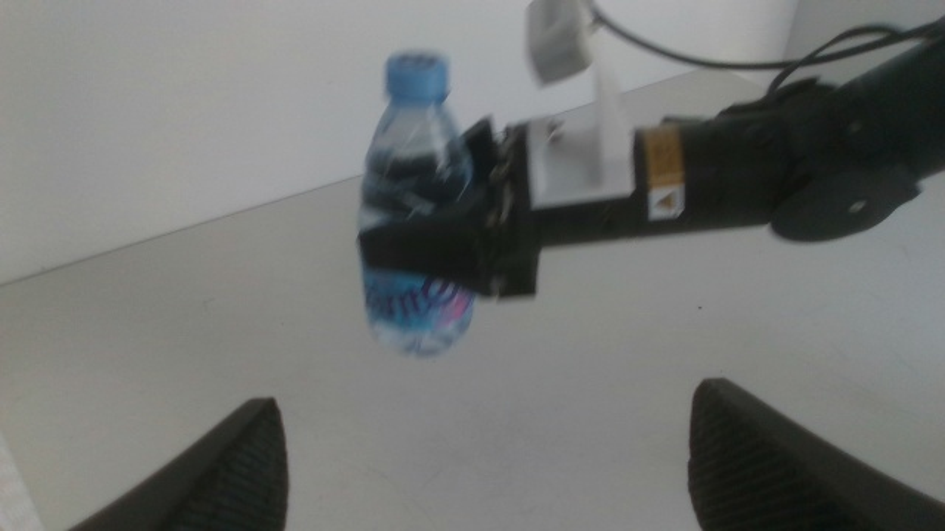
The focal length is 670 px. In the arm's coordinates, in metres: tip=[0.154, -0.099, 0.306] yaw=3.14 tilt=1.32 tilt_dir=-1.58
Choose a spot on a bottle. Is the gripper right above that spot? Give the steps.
Bottle: pixel (420, 162)
Spot straight below the gripper: below the picture
Gap right in the picture ~ -0.028 m
Gap up in the picture ~ 0.215 m
Picture right, in the arm's axes = (cos(yaw), sin(yaw)) = (cos(3.14), sin(3.14)) = (-1.000, 0.002)
Picture up, in the arm's axes = (-sin(yaw), cos(yaw)) = (-0.002, -1.000)
Move = gap right * picture right + gap up * picture up = -0.028 * (-1.000, 0.002) + 0.215 * (-0.002, -1.000) = (0.028, -0.215) m
Goal = tip + move = (0.154, -0.099) + (0.028, -0.215) = (0.182, -0.314) m
Length of the move = sqrt(0.028**2 + (-0.215)**2) = 0.217 m
Lined up (within 0.02 m)? 0.217 >= 0.02, so no
